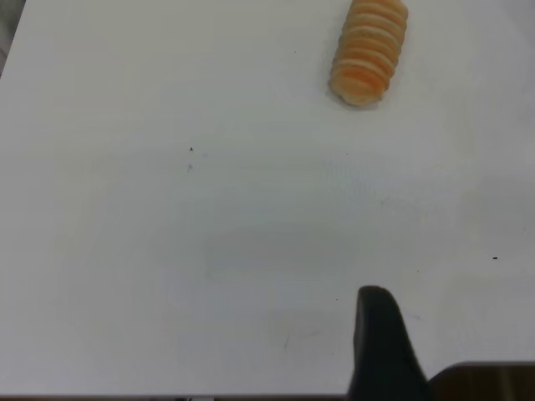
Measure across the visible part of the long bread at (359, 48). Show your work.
True size: about 6.3 cm
Edge pixels: (338, 42), (398, 59)
Apparent size = sqrt((398 - 338)^2 + (59 - 42)^2) = 62 px
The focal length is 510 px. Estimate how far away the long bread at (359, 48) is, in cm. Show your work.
Distance from the camera = focal length * true size / apparent size = 510 * 6.3 / 62 = 51.8 cm
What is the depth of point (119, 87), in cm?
55.0
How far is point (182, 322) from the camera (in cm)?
43.3
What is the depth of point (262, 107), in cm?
53.5
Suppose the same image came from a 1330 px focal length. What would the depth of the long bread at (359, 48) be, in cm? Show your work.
Distance from the camera = focal length * true size / apparent size = 1330 * 6.3 / 62 = 135.1 cm
